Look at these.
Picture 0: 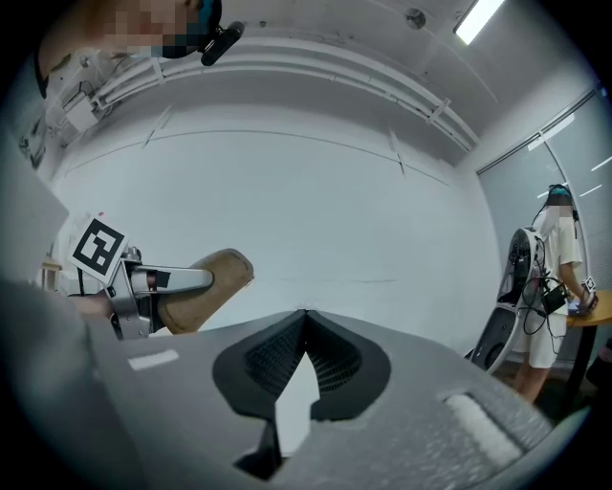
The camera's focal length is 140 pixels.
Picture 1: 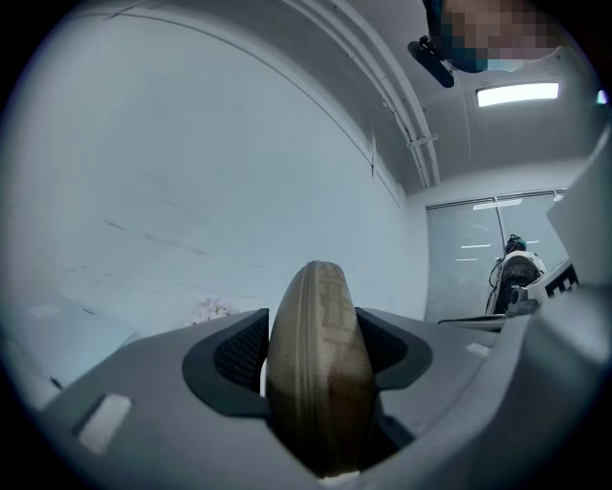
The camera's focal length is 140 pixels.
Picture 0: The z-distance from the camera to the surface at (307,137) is 1002 millimetres.
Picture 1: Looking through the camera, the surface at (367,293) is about 937 millimetres away.
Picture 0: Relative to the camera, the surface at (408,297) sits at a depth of 846 millimetres.
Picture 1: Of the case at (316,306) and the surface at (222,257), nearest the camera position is the case at (316,306).
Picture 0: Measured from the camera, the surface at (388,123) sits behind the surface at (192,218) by 580 millimetres.
